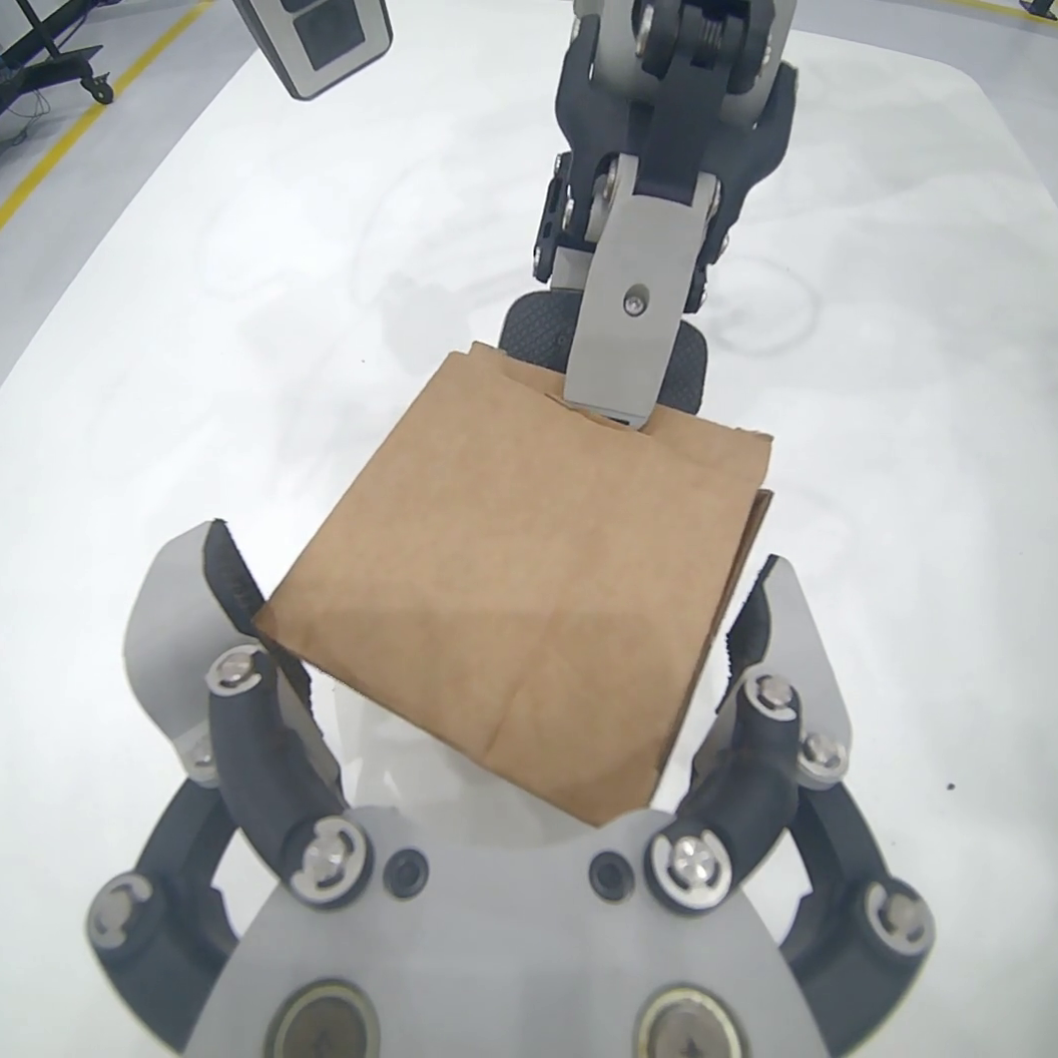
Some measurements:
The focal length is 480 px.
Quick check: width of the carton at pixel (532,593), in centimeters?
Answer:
8.2 centimeters
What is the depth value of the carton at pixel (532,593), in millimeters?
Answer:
95 millimeters
